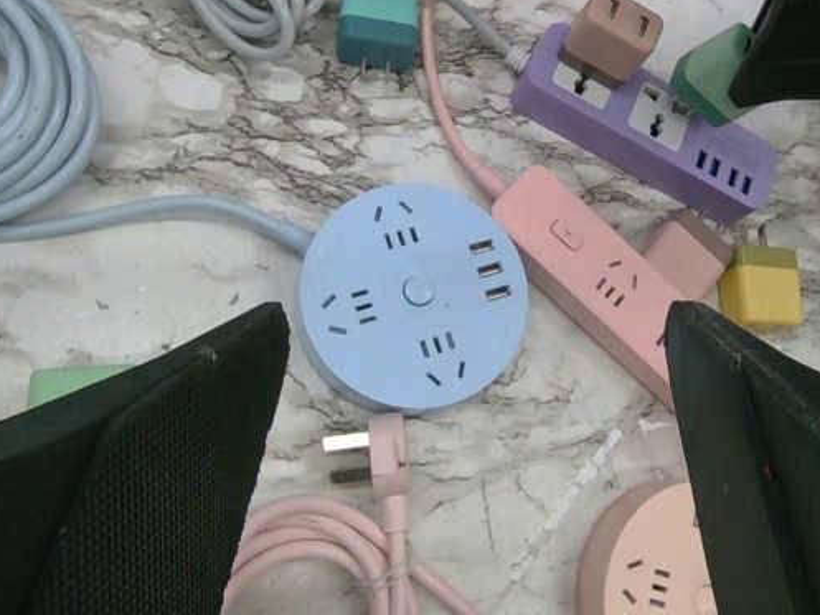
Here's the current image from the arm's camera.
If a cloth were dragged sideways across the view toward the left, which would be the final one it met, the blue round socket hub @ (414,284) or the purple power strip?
the blue round socket hub
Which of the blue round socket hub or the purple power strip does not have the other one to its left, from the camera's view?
the blue round socket hub
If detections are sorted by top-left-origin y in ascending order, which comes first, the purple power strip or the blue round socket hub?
the purple power strip
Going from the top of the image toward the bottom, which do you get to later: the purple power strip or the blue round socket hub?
the blue round socket hub
